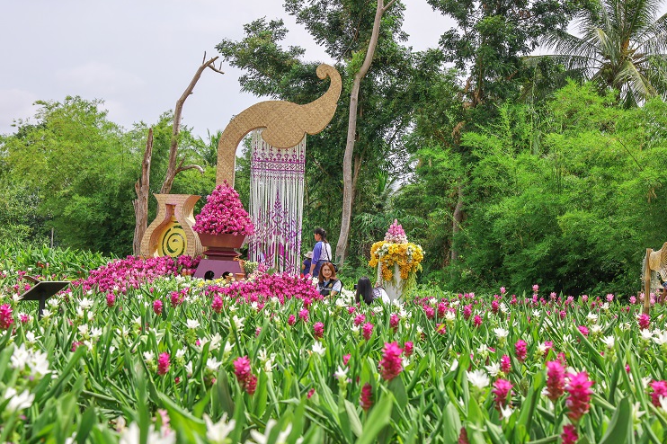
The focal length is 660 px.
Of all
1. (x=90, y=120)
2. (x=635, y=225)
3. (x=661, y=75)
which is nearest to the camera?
(x=635, y=225)

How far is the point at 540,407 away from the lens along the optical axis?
1.81 metres

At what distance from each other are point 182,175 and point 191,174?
34 cm

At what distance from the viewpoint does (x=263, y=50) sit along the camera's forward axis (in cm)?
1889

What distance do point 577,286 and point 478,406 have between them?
11.8 metres

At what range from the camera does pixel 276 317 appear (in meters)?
3.59

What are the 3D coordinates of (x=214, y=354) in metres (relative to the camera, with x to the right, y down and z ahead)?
(-0.44, 0.49, 2.42)

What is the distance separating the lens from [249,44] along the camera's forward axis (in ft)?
61.7

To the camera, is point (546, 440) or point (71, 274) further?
point (71, 274)

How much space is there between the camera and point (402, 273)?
7.85m

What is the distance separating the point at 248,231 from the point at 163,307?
23.8ft

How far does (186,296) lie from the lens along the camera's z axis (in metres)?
4.69

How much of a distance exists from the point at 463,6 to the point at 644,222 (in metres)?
8.30

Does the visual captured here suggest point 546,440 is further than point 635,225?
No

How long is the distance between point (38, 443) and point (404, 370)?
4.05 feet

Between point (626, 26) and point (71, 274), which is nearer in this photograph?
point (71, 274)

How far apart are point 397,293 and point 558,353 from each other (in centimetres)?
510

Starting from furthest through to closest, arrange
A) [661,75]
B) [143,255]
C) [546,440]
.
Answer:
[661,75] > [143,255] > [546,440]

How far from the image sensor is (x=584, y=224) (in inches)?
429

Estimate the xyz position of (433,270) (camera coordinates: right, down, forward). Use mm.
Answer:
(2635, 1264, 17383)

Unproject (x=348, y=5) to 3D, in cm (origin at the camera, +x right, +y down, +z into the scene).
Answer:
(41, -598, 1831)

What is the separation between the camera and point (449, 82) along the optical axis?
1733cm

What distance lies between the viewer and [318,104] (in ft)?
40.4
